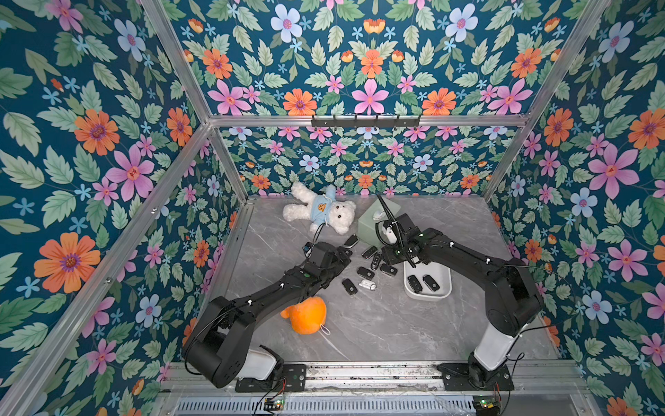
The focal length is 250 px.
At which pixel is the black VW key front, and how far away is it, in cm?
(351, 289), 91.9 cm
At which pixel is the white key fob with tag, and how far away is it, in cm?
(371, 285), 93.1 cm
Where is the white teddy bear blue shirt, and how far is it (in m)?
(325, 210), 1.065 m
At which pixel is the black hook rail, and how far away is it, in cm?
(377, 123), 93.2 cm
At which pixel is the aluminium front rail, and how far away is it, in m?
(378, 377), 0.762 m
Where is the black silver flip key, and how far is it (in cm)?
(353, 240), 105.0 cm
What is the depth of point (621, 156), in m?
0.64
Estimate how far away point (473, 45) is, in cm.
77.6
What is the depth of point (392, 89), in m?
0.88
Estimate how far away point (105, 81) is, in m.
0.58
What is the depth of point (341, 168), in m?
1.14
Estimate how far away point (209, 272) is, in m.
1.00
